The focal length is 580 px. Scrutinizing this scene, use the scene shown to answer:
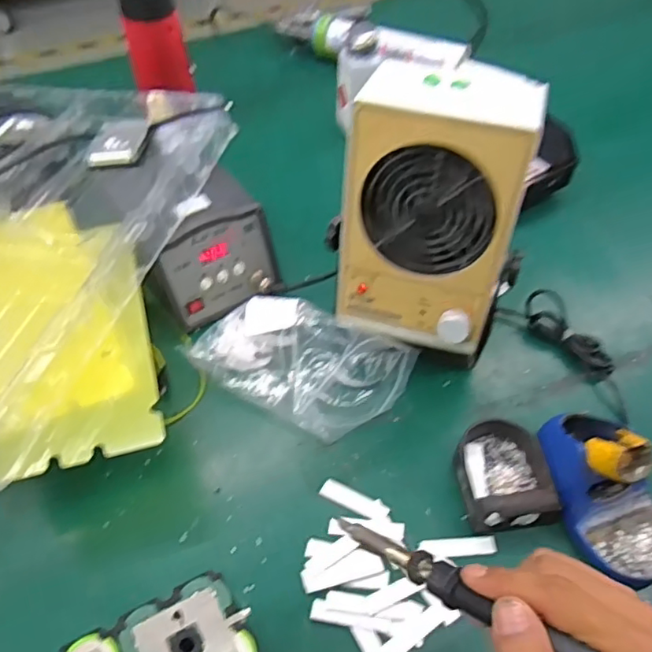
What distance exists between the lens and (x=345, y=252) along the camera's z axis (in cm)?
53.4

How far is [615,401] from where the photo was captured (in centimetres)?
56.6

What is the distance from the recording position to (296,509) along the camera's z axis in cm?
50.2

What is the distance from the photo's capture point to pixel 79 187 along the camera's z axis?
654 millimetres

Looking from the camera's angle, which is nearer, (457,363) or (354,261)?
(354,261)

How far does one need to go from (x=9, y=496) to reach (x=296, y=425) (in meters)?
0.263

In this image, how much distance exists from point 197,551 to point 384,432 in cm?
20.7

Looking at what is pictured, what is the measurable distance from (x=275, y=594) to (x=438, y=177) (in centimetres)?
36.3

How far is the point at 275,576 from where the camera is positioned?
462 millimetres

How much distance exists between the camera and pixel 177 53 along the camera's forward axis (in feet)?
2.615

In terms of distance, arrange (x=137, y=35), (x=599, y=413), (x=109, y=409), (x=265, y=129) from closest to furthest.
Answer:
(x=109, y=409)
(x=599, y=413)
(x=137, y=35)
(x=265, y=129)

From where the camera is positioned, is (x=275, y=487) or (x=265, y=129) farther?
(x=265, y=129)

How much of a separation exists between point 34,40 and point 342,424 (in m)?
2.517

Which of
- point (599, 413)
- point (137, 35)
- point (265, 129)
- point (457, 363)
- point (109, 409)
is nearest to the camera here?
point (109, 409)

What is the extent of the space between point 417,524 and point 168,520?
0.224 m

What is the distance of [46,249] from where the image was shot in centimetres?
58.4

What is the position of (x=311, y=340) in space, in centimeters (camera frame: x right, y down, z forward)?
(-1.3, 1.7, 54.7)

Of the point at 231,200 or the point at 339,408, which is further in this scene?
the point at 231,200

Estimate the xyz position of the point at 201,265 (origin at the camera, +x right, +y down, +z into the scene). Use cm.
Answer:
(-12.9, -5.9, 62.8)

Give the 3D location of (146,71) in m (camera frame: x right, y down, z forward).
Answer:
(-0.225, -0.311, 0.795)

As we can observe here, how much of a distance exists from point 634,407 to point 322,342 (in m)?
0.316

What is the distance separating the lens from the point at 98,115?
0.723m

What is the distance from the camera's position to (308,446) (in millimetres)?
543
